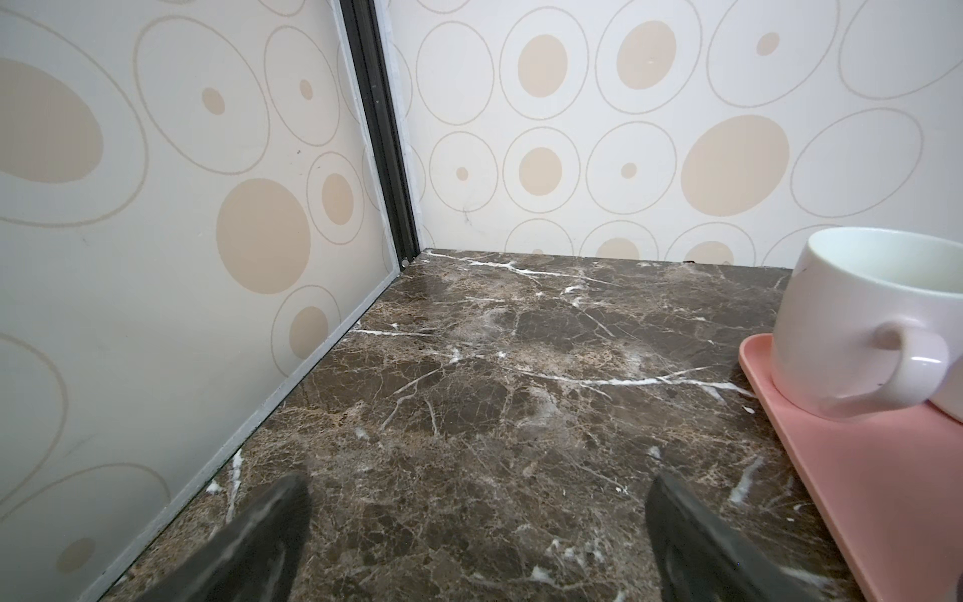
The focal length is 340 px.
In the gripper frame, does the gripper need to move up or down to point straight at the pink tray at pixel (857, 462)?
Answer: In the tool frame, pointing straight at the pink tray at pixel (857, 462) requires the gripper to move down.
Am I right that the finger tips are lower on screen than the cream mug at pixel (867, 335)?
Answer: Yes.
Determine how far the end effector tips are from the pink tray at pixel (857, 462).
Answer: The pink tray at pixel (857, 462) is 254 mm away.
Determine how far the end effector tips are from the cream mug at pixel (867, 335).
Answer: The cream mug at pixel (867, 335) is 229 mm away.
